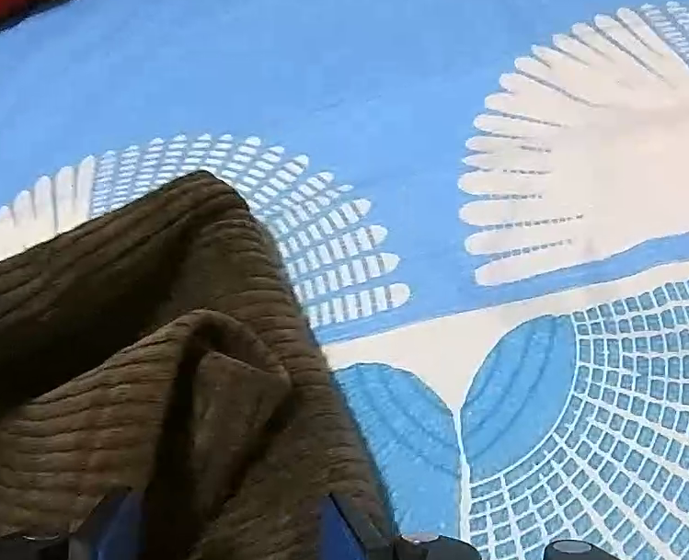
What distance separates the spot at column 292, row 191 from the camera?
31.1 cm
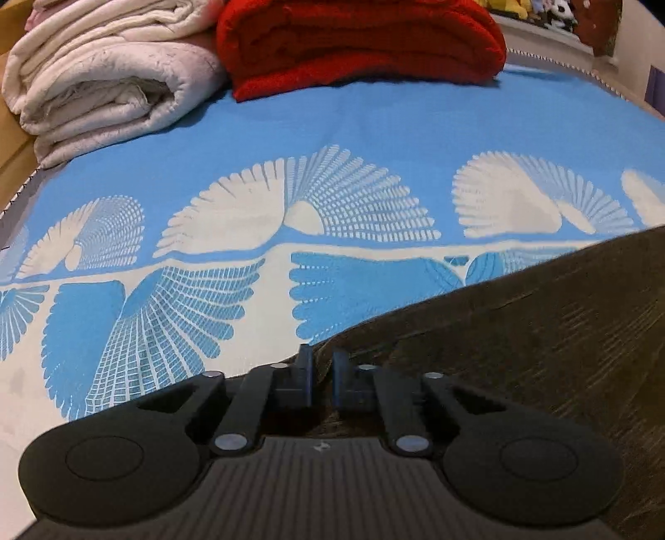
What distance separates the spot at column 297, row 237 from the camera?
27.1 cm
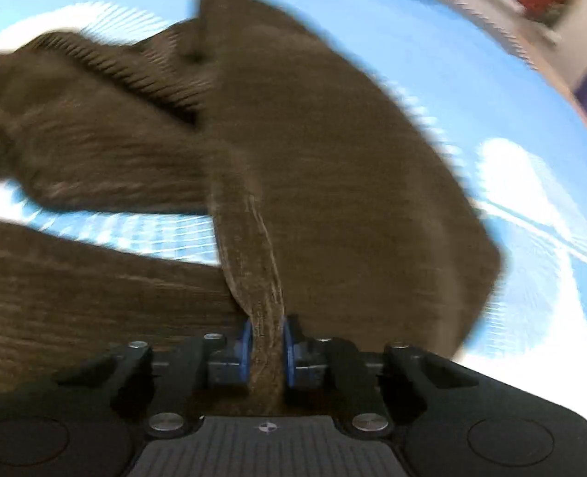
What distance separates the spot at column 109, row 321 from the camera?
13.6 cm
